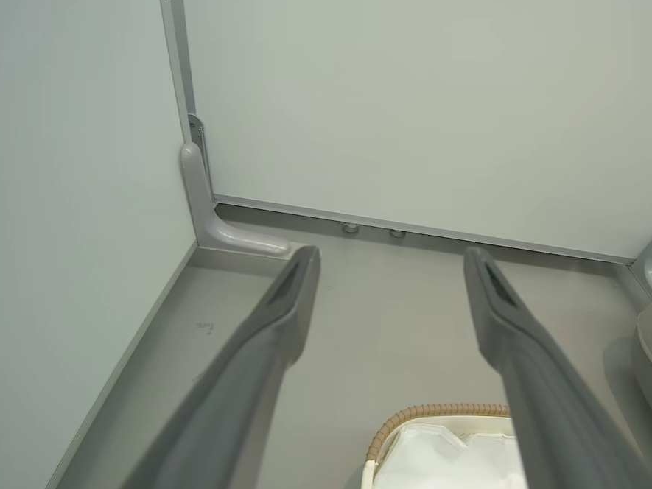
Input: What's the depth to the point at (47,174), in cm? Round it.
Output: 31
Input: How far is the point at (577,348) from me, looking through this camera, in cm? Round it.
Output: 61
Input: Please compute the straight-line distance between the point at (44,478) and the point at (47,174). (in cm) Round it.
Output: 28
Input: The point at (302,413) is how far from the camera, in cm? Round it.
Output: 52
